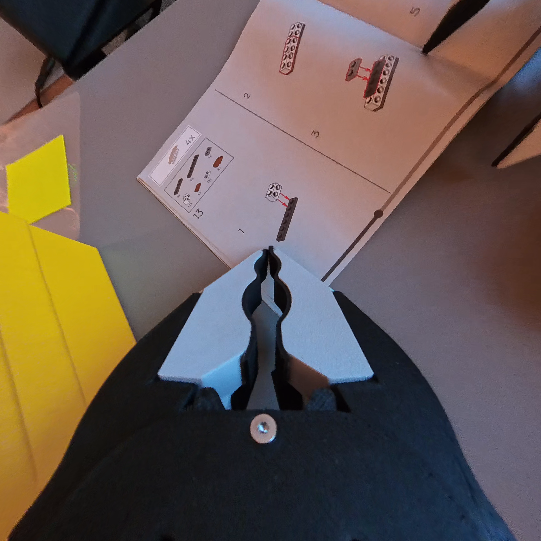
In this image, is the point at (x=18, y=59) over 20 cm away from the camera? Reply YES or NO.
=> YES
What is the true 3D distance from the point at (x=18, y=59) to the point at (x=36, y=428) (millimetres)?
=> 399 mm
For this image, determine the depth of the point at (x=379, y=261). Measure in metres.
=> 0.138 m
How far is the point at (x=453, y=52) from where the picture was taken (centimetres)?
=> 14.0 cm
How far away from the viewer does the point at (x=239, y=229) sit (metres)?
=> 0.164 m
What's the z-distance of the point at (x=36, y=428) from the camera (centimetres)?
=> 9.3 cm
